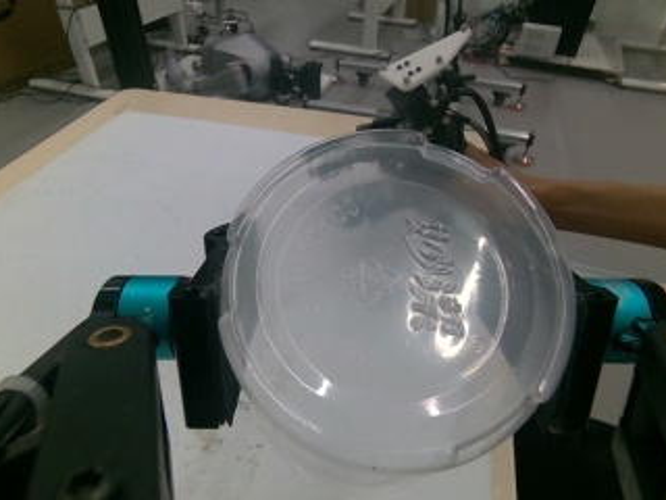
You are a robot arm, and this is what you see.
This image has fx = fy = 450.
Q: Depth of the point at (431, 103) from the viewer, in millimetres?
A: It's roughly 354 millimetres from the lens.
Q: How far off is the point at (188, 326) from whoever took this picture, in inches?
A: Estimated at 3.1 inches.
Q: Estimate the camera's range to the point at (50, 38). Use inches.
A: 85.5 inches, roughly.
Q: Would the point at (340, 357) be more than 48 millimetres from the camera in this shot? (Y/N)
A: Y.
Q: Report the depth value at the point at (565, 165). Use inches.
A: The point at (565, 165) sits about 70.4 inches away.
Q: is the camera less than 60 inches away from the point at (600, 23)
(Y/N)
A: N.
